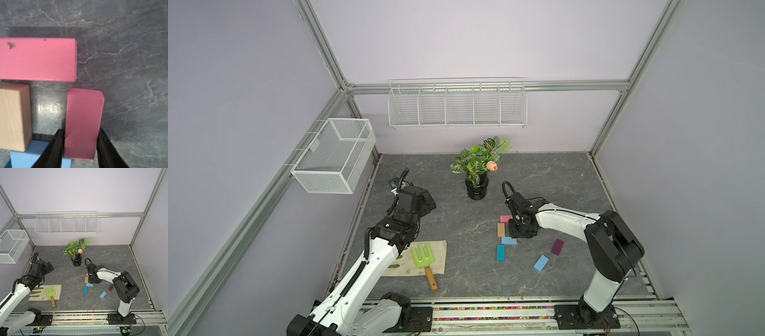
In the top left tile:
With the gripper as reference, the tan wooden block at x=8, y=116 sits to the left.
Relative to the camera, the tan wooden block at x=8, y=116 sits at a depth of 8cm.
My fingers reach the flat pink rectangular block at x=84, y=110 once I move 0cm right, 4cm up and 0cm back.
